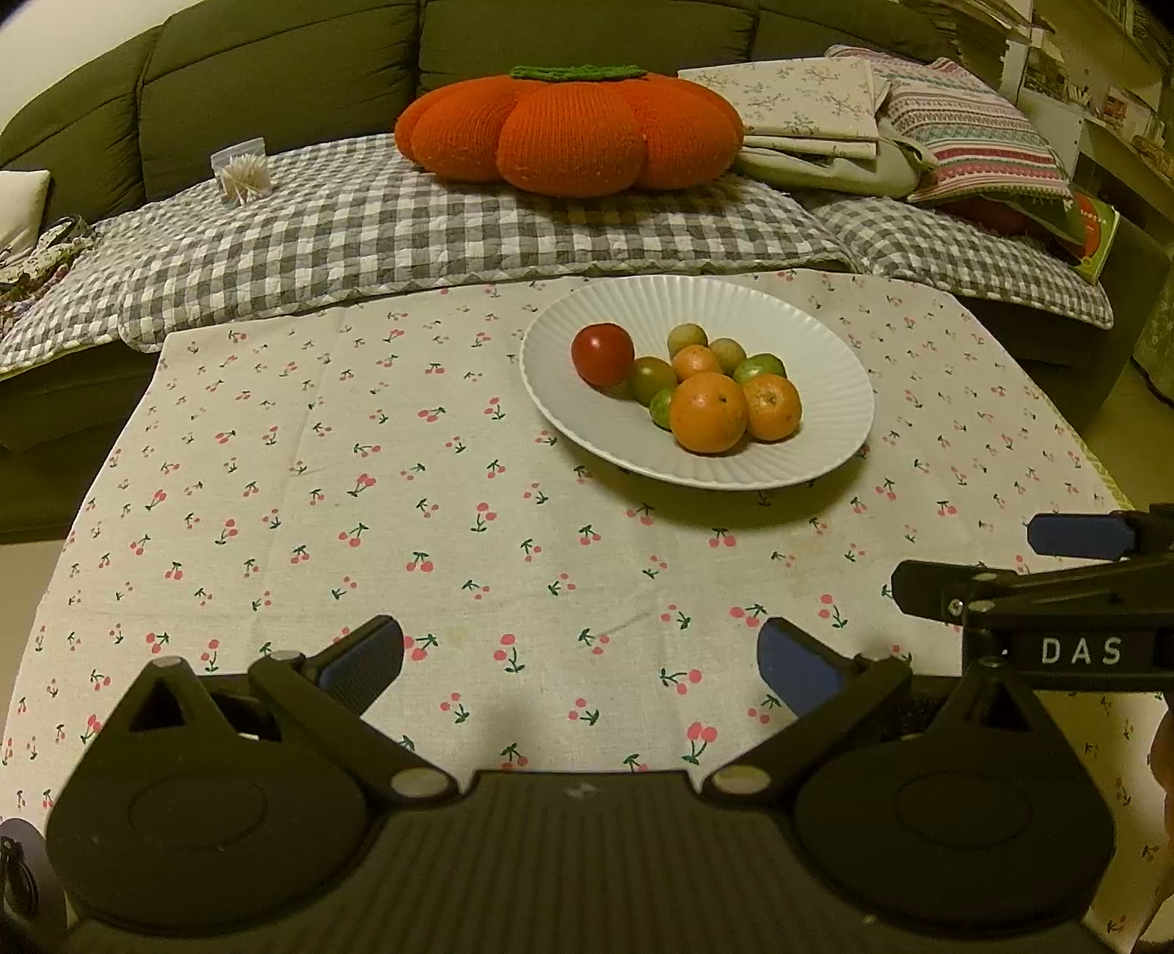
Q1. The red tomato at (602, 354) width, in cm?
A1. 3.6 cm

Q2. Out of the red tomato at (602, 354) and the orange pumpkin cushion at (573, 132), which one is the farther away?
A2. the orange pumpkin cushion

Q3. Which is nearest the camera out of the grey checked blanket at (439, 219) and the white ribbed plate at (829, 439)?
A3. the white ribbed plate

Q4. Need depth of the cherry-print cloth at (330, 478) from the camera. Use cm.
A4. 29.5 cm

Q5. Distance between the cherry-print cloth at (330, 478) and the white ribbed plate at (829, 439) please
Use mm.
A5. 281 mm

